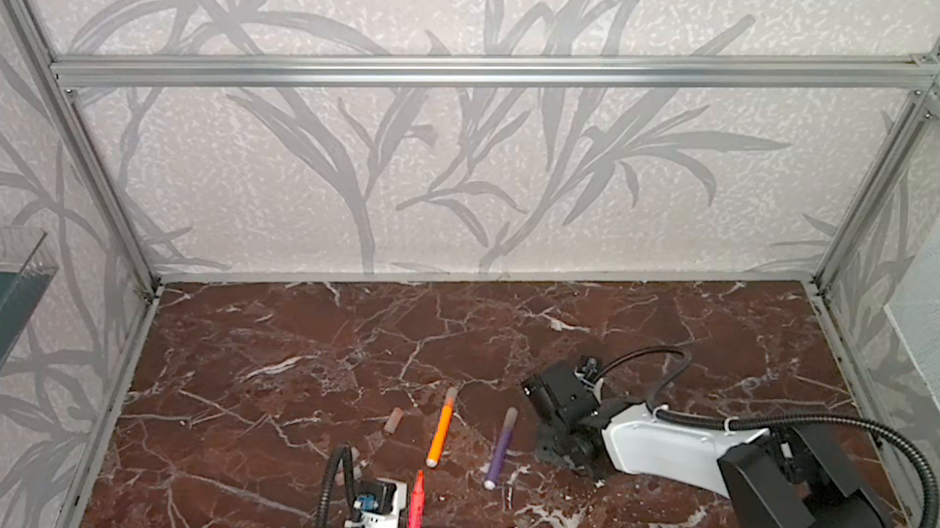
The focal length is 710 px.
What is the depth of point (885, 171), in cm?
108.0
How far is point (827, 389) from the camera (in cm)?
109.6
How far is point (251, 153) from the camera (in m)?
1.092
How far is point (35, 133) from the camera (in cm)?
97.0
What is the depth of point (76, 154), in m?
1.037
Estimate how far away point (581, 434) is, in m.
0.760
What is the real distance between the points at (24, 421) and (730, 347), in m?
1.044
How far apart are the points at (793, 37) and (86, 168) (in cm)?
101.5
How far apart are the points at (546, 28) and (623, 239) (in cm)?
40.7
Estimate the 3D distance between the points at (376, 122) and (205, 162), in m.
0.274
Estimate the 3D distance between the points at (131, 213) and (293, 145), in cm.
30.6
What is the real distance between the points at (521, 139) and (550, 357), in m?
0.339
